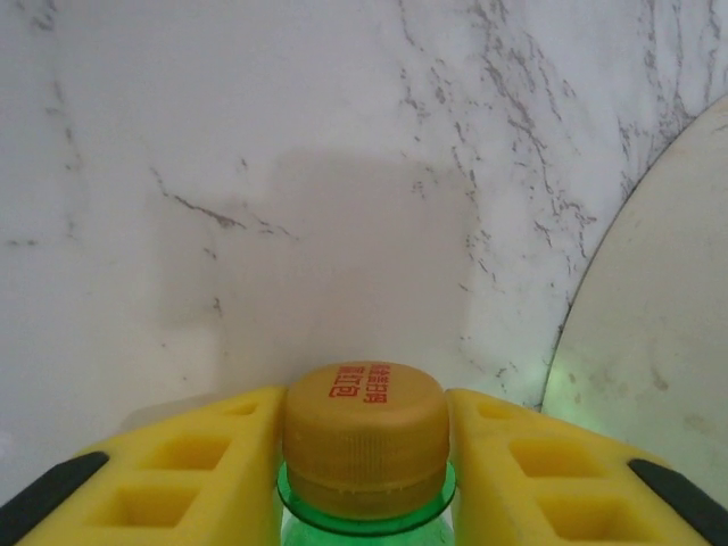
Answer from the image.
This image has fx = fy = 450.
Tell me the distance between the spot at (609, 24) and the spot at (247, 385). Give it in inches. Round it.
I get 5in.
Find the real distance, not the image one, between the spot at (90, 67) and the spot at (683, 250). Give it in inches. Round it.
Close to 5in.
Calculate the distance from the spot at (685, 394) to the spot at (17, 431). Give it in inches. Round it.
Best guess: 5in.
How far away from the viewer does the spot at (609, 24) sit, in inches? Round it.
Roughly 4in.
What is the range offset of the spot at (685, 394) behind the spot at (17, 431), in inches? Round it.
The gap is 1in.
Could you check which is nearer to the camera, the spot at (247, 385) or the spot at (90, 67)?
It looks like the spot at (90, 67) is nearer.
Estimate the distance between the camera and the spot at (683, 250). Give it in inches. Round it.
I'd estimate 4in.
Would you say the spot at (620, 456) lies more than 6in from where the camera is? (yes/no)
No.
